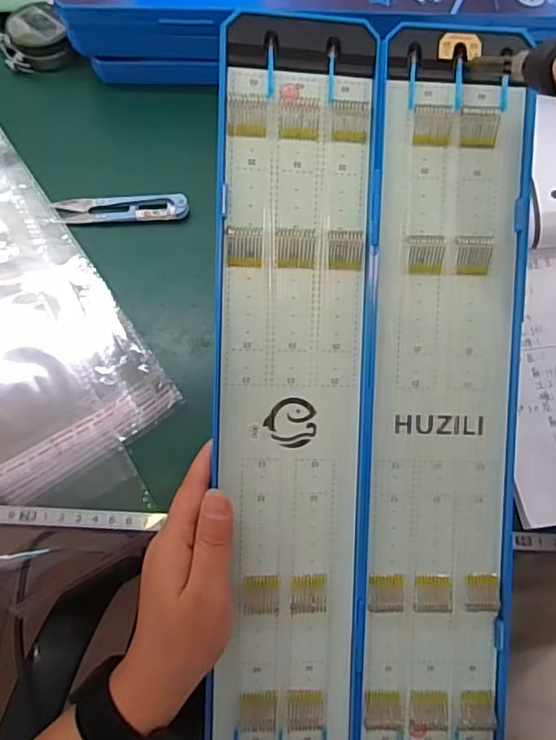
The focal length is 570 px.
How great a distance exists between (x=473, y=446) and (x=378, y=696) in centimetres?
16.2

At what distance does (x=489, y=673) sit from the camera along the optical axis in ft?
1.142

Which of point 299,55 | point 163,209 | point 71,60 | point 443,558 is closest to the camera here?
point 299,55

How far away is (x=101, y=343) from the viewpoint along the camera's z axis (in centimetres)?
39.7

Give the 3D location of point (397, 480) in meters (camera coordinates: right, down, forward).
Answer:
(0.072, 0.066, 0.340)

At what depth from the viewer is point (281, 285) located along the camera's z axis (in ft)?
1.061

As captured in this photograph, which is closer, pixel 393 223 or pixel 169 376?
pixel 393 223

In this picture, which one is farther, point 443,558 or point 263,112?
point 443,558

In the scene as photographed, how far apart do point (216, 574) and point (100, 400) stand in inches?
5.50

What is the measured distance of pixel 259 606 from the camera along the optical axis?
0.341 metres

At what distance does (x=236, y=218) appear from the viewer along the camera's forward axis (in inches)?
12.42

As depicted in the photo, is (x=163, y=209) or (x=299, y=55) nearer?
(x=299, y=55)

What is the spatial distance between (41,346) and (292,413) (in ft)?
0.610

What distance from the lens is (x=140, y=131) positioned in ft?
1.830

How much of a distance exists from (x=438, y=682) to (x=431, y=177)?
11.86 inches

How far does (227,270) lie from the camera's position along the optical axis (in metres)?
0.319

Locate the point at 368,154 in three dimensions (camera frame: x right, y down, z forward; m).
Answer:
(0.052, -0.122, 0.317)

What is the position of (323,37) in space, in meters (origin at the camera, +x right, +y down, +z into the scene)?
(0.025, -0.182, 0.304)

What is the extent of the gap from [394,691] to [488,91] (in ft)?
1.175

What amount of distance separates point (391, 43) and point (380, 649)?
352 millimetres

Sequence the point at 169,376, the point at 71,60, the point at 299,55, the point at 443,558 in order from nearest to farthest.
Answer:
1. the point at 299,55
2. the point at 443,558
3. the point at 169,376
4. the point at 71,60

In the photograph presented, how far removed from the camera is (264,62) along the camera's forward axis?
12.05 inches

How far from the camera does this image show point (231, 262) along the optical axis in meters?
0.317
